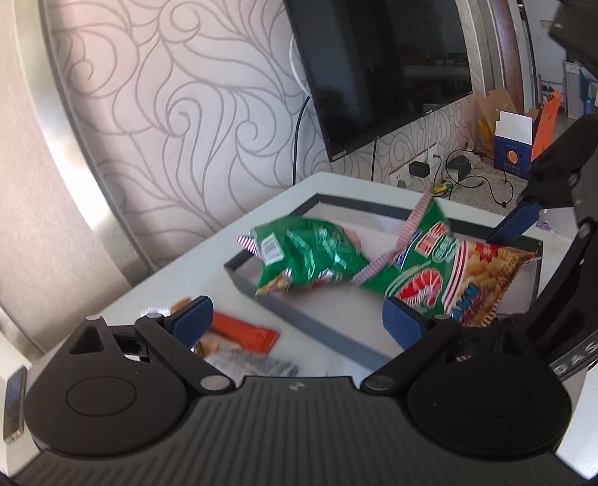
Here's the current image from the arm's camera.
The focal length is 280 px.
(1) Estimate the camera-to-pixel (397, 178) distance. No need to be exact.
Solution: The depth is 91 cm.
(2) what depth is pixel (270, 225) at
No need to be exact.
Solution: Around 28 cm.
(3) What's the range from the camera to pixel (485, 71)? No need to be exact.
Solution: Its depth is about 114 cm.
